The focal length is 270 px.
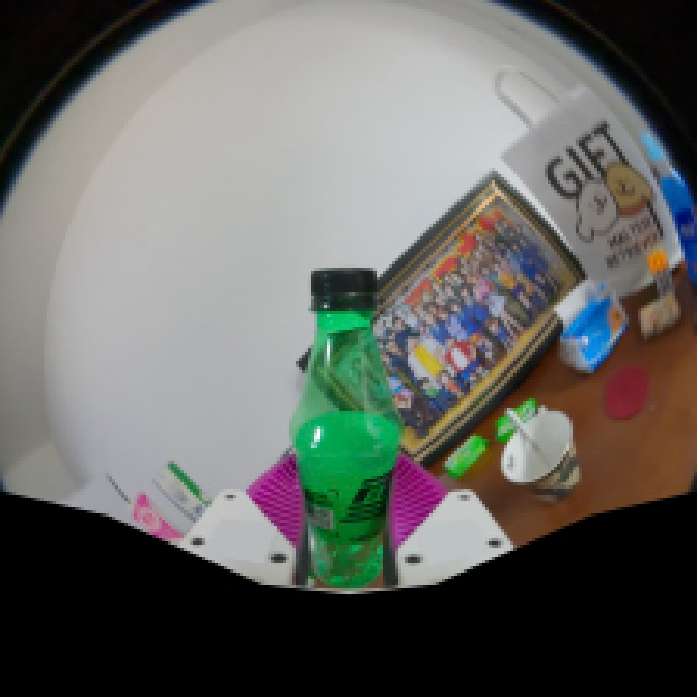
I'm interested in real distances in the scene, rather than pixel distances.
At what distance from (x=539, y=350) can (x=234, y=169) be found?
2.724 feet

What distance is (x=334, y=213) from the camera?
553 mm

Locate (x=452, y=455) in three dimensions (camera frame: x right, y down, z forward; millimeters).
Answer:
(195, 203, 457)

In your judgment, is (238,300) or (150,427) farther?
(150,427)

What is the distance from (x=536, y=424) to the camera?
0.865 ft

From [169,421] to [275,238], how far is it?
2.009 feet

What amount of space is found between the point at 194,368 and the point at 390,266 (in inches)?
21.66

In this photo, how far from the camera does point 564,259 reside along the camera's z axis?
0.432m

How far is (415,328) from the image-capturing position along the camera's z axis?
0.525 metres

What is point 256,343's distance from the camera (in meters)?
0.616

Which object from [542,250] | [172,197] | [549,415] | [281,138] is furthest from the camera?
[172,197]

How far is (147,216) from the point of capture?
0.572 metres

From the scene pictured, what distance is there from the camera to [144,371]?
0.649m

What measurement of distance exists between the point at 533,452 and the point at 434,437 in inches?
10.85

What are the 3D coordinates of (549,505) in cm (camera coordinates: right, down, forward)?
(25.1, 19.8, 22.0)

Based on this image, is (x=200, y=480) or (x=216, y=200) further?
(x=200, y=480)

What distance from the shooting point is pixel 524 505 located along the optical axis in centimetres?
25.7

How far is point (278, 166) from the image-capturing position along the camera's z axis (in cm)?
53.8

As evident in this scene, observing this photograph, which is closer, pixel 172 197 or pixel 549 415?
pixel 549 415

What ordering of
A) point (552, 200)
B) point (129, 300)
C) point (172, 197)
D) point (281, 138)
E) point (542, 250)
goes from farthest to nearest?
point (129, 300), point (172, 197), point (281, 138), point (542, 250), point (552, 200)

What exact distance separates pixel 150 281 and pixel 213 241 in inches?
9.60

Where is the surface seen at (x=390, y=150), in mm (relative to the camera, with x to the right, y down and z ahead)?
(98, -463, 511)
